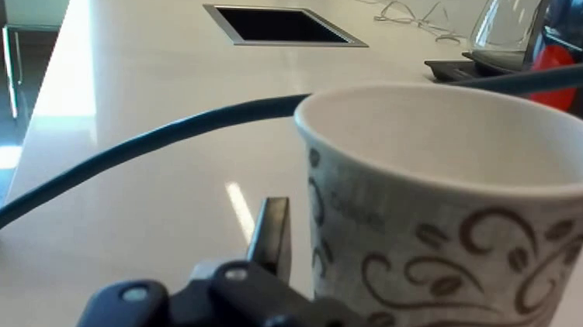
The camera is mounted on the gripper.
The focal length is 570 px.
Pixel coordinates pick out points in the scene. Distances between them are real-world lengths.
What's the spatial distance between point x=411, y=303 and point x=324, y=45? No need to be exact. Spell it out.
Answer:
sixty-six centimetres
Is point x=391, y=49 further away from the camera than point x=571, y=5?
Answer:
yes
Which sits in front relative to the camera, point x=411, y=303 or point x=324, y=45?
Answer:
point x=411, y=303
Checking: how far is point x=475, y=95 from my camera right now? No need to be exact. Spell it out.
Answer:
eighteen centimetres
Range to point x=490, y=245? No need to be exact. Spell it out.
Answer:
twelve centimetres
